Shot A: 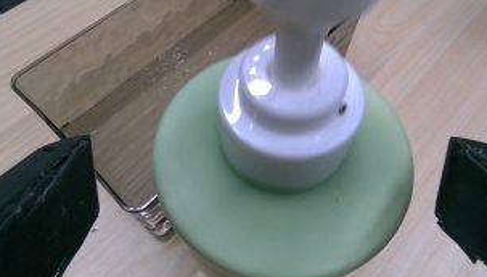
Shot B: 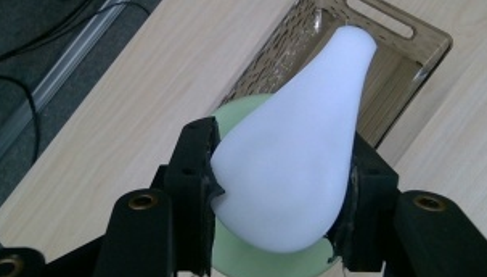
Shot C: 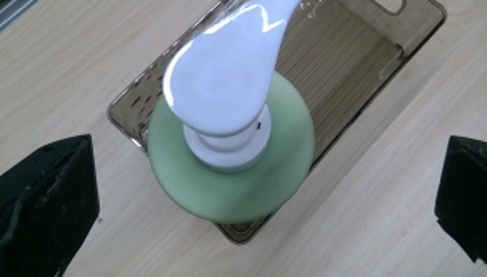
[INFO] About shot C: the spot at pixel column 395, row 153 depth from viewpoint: 34.7 cm
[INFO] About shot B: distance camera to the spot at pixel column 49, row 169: 48.2 cm
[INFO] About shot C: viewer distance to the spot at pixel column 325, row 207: 33.9 cm
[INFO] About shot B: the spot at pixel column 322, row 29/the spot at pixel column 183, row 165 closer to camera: the spot at pixel column 183, row 165
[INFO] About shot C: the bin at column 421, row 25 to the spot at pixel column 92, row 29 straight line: 33.8 cm
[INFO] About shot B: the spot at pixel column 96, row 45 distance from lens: 120.3 cm
